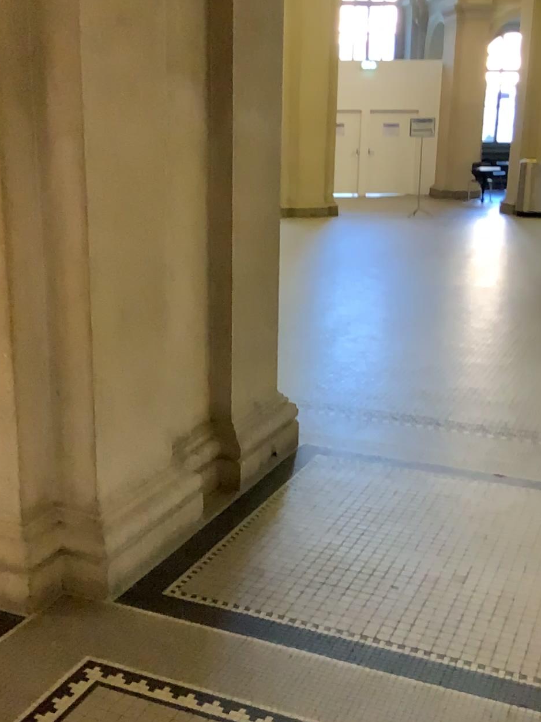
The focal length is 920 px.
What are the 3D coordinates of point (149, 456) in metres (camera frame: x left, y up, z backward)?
(0.46, -0.36, -3.45)

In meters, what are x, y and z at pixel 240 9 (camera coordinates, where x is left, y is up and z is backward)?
(0.12, 1.45, -3.79)

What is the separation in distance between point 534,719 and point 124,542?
4.84ft

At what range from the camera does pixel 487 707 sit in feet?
8.38

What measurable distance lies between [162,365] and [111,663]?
1228mm

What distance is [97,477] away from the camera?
3.13 metres

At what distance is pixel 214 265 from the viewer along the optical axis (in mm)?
3967

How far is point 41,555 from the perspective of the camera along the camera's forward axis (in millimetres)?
3085

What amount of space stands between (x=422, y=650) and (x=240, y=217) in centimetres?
200

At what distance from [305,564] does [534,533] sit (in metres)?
0.96

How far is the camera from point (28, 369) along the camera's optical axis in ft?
9.92

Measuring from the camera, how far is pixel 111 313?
3078mm

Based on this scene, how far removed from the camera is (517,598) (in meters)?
3.16

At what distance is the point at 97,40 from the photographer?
113 inches

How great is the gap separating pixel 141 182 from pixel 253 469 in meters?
1.48

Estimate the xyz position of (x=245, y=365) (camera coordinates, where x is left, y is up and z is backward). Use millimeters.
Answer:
(116, -19, -4158)

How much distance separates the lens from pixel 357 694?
8.56 ft

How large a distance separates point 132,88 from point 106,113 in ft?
0.69
